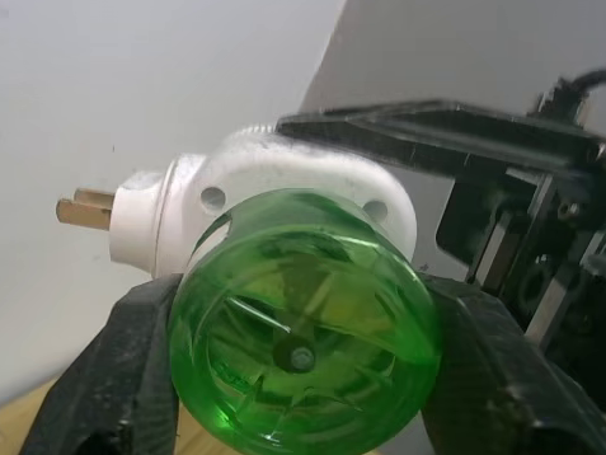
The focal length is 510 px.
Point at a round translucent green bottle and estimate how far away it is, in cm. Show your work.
Location: (305, 327)
Opposite edges: (194, 417), (398, 251)
Size in the image = sqrt((398 - 194)**2 + (417 - 251)**2) = 263 px
Physical size ~ 4.2 cm
Distance from the camera = focal length * physical size / size in the image = 510 * 4.2 / 263 = 8.1 cm
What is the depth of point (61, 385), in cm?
6.6
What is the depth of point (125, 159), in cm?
35.2
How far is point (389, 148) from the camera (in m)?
0.116
